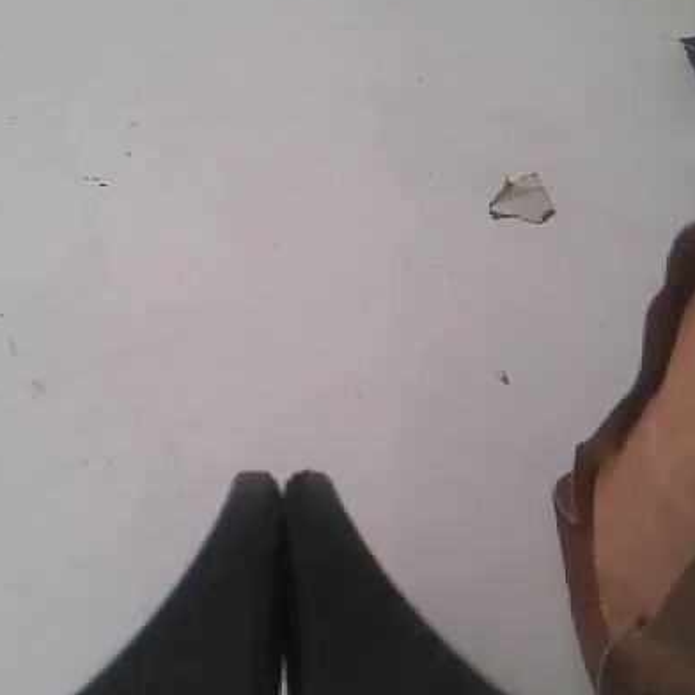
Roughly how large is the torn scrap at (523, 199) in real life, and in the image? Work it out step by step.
Physical size ≈ 1.9 cm
Endpoints: (491, 199), (550, 199)
Size in the image = 550 - 491 = 59 px
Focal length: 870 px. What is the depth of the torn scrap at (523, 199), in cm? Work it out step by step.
Depth = focal length × physical size / size in the image = 870 × 1.9 / 59 = 28.0 cm
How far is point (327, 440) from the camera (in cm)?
23.8
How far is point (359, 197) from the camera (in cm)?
29.3
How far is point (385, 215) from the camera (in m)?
0.288
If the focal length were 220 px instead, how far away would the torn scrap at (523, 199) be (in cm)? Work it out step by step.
Depth = focal length × physical size / size in the image = 220 × 1.9 / 59 = 7.1 cm
